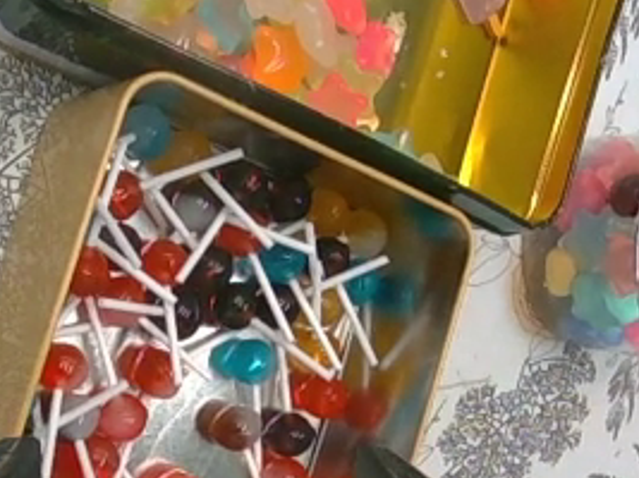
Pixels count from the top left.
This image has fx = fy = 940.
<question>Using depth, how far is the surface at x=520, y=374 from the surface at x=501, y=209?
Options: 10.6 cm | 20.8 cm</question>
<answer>10.6 cm</answer>
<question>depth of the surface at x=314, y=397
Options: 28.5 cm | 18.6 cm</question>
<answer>28.5 cm</answer>
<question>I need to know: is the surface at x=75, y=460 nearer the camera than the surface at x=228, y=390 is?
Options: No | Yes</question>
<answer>Yes</answer>
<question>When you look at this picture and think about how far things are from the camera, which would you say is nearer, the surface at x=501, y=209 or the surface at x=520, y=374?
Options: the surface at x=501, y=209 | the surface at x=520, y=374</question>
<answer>the surface at x=501, y=209</answer>
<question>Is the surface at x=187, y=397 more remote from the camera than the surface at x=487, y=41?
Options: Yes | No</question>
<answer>No</answer>
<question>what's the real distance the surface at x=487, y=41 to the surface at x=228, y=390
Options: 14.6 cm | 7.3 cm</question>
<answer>14.6 cm</answer>
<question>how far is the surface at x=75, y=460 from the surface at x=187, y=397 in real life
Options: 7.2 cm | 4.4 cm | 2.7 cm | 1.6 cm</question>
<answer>4.4 cm</answer>
